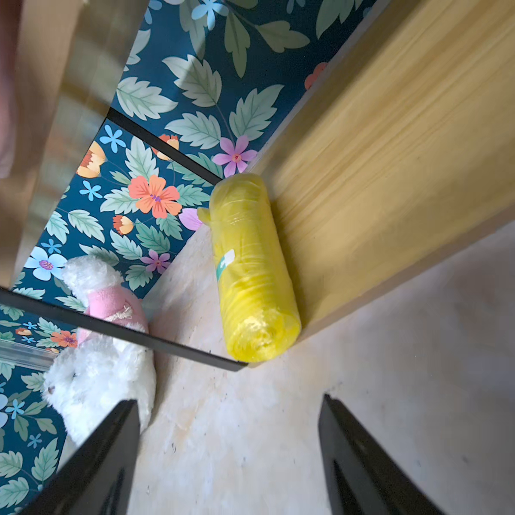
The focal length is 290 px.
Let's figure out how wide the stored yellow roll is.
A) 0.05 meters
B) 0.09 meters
A

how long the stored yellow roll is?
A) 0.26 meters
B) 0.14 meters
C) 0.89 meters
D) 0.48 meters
B

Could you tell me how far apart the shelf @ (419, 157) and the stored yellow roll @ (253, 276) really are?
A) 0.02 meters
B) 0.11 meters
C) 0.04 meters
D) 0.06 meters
B

